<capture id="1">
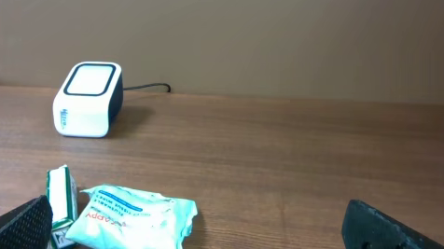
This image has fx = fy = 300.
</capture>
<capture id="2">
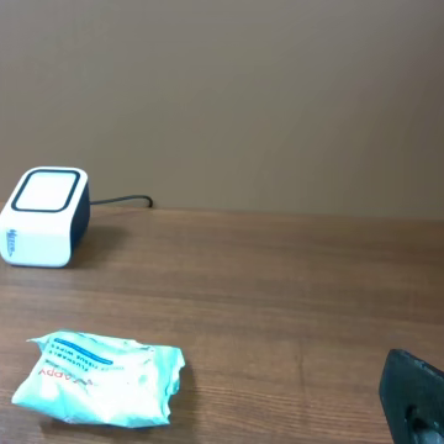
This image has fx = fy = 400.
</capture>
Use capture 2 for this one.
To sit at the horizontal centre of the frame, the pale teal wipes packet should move right.
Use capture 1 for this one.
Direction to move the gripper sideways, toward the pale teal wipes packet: left.
